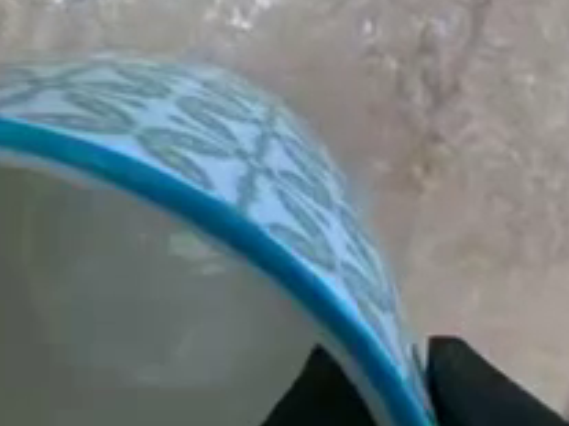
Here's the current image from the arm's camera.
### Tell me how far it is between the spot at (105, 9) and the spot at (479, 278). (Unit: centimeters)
9.1 cm

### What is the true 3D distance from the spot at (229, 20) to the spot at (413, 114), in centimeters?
4.0 cm

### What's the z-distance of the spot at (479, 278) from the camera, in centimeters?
17.9 cm

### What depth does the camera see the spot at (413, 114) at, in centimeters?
17.4 cm

